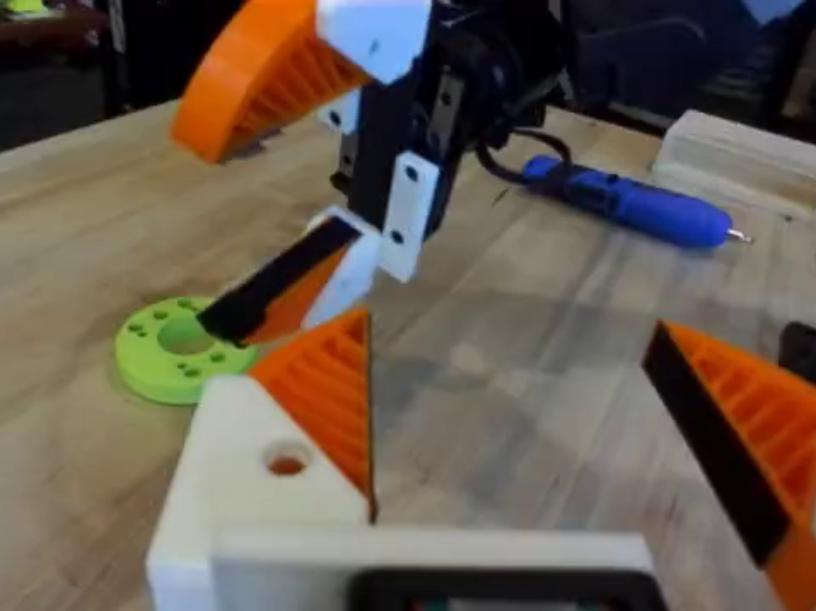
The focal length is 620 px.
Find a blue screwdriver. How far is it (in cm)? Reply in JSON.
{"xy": [670, 215], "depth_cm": 60.2}
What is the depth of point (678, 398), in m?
0.153
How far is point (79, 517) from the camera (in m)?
0.306
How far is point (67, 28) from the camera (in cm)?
136.6
